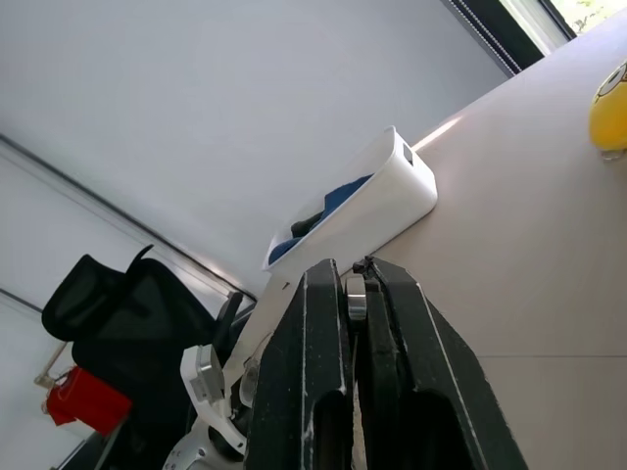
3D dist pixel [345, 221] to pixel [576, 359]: 28.2 cm
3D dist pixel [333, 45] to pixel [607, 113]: 65.3 cm
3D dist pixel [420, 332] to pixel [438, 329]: 0.4 cm
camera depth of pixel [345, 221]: 46.1 cm
